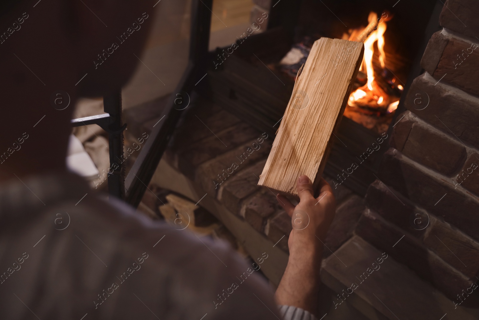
the light wooden log at column 312, row 114 grip opening - 8 cm
